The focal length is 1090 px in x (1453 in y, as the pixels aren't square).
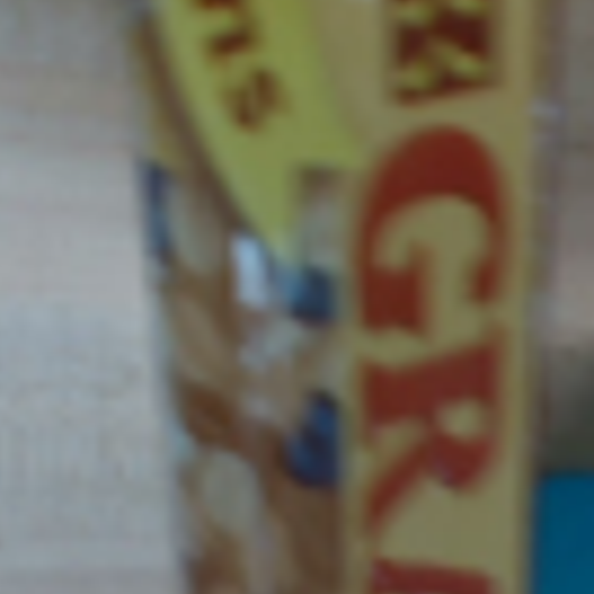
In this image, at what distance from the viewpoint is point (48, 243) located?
22.2 centimetres

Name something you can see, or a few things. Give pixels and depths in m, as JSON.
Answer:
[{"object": "nutrition bar", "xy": [323, 394], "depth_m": 0.104}]

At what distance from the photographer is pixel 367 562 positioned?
0.112 m

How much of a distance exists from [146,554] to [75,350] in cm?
4.3

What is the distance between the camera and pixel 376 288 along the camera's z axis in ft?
0.335

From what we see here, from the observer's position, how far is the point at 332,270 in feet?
0.330

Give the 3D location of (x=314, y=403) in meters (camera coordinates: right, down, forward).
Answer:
(0.002, 0.008, 0.105)

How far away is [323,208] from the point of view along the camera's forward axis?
9.8 centimetres

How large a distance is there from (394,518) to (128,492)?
0.473 feet

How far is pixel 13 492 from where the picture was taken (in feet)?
0.788

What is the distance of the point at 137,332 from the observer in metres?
0.233

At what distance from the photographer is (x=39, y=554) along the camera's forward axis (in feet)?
0.810

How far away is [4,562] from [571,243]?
13.8 centimetres

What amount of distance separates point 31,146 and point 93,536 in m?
0.070

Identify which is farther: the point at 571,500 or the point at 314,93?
the point at 571,500

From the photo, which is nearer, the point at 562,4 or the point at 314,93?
the point at 314,93

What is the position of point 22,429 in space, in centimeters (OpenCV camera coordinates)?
(-5.8, 2.1, 23.5)
